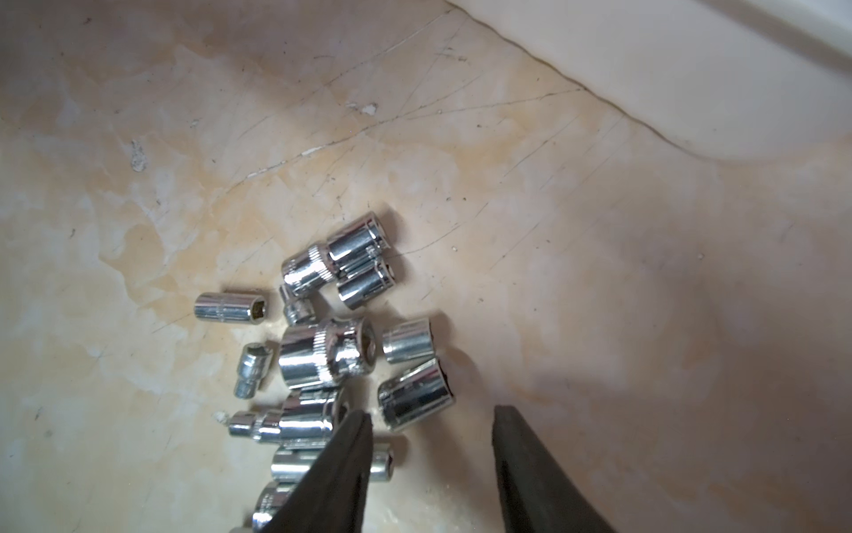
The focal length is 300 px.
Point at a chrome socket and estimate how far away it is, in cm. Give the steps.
Location: (415, 393)
Endpoints: (381, 411), (446, 379)
Apparent size = √((446 - 381)² + (411 - 379)²) = 72 px
True size ≈ 2.7 cm
Depth = focal length × true size / apparent size = 300 × 2.7 / 72 = 11.2 cm
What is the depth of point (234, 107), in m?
0.148
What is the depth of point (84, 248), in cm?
14.6
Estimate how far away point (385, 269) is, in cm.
11.9
